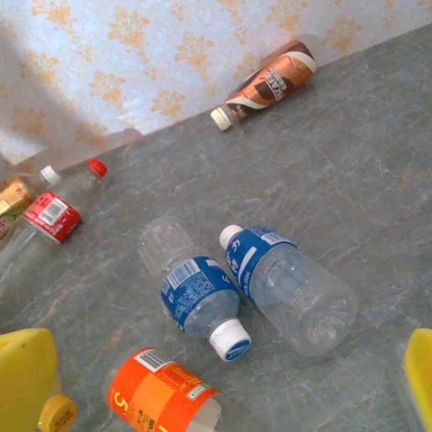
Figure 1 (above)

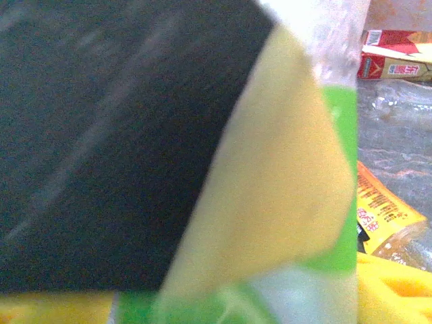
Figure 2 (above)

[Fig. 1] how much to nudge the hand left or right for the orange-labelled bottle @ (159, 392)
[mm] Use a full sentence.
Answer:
The TCP must translate sideways to align with the orange-labelled bottle @ (159, 392), by 55 mm left.
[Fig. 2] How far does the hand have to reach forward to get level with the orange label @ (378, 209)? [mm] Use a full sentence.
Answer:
Counting only the direction the gripper points, the orange label @ (378, 209) is ahead of the jaw tips by 133 mm.
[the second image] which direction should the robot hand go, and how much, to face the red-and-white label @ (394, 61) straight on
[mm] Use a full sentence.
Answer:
Getting the TCP in line with the red-and-white label @ (394, 61) takes 267 mm right and 33 mm up.
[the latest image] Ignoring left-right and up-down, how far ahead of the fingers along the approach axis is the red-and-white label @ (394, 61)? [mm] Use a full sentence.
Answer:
The approach-axis offset between the TCP and the red-and-white label @ (394, 61) is 353 mm.
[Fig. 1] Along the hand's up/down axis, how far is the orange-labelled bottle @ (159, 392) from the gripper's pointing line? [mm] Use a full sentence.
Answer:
From the hand camera's perspective, the orange-labelled bottle @ (159, 392) is offset from the gripper centerline by 168 mm down.
